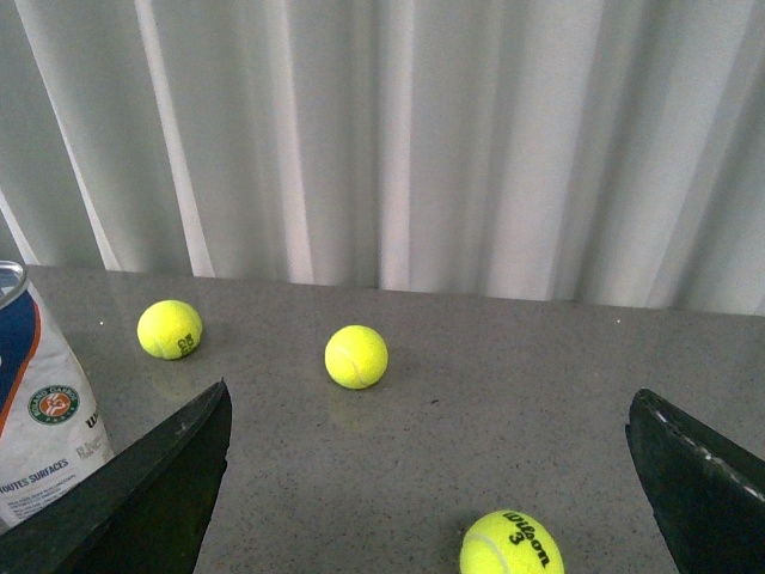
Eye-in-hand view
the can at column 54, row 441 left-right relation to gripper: left
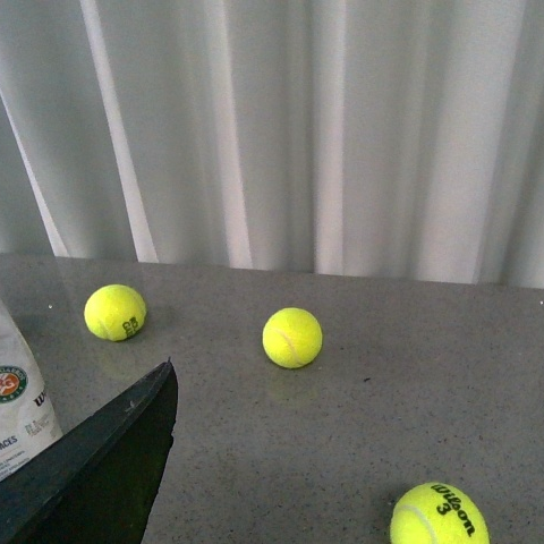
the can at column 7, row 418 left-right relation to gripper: left
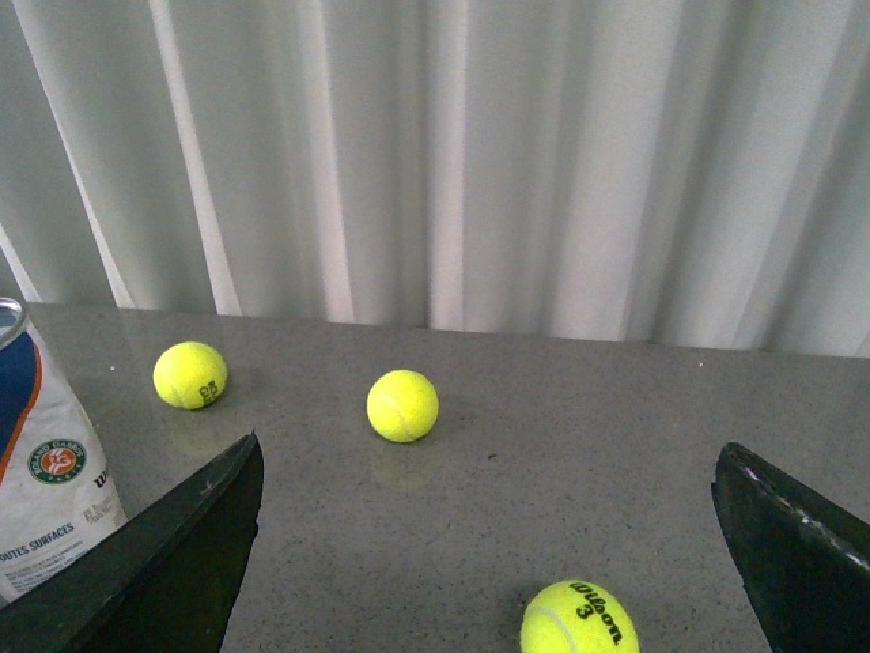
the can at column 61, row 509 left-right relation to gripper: left
